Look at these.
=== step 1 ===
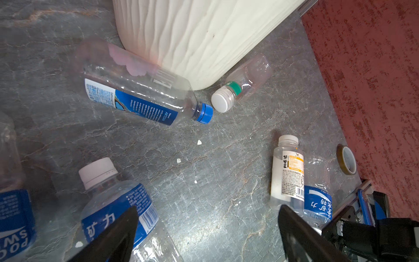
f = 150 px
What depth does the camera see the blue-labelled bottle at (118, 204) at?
0.140 meters.
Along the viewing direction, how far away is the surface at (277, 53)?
0.473 meters.
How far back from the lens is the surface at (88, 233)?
0.132 meters.
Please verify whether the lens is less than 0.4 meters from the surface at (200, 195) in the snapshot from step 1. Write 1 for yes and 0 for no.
1
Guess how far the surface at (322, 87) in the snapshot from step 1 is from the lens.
0.569 meters.
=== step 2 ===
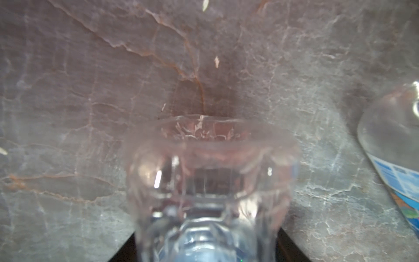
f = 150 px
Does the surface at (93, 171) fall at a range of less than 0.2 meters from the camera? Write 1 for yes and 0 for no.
1
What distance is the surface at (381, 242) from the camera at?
0.125 meters.
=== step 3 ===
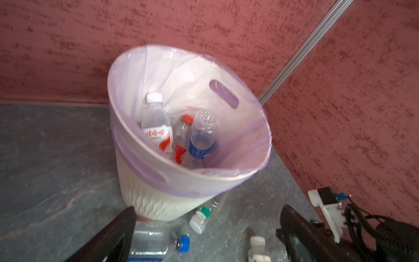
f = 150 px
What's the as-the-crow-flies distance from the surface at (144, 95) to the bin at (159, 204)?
0.202 meters.
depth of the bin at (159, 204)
0.241 meters.
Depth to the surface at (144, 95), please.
0.311 meters.
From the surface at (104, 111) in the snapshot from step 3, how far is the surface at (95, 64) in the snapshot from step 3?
0.135 meters.
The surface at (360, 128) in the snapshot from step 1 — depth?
0.559 meters.
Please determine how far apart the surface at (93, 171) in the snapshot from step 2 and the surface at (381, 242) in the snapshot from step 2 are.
0.232 meters.
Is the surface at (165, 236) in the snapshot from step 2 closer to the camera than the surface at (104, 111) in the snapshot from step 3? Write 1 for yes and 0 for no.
1
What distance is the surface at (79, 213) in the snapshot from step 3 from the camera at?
0.314 meters.
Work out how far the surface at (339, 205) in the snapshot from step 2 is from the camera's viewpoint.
0.114 meters.
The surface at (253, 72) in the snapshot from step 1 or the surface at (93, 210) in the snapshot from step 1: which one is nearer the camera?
The surface at (93, 210) in the snapshot from step 1.
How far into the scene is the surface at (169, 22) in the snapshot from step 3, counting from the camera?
0.396 meters.
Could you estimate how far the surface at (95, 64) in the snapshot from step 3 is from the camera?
0.410 meters.
